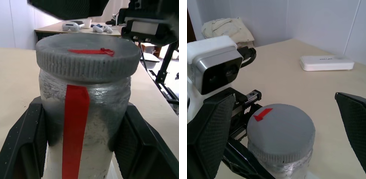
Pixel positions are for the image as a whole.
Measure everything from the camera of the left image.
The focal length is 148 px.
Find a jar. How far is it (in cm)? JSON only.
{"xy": [82, 111], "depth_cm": 5.9}
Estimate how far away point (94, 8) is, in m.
0.11
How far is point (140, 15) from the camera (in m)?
0.11
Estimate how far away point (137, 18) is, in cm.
11.4
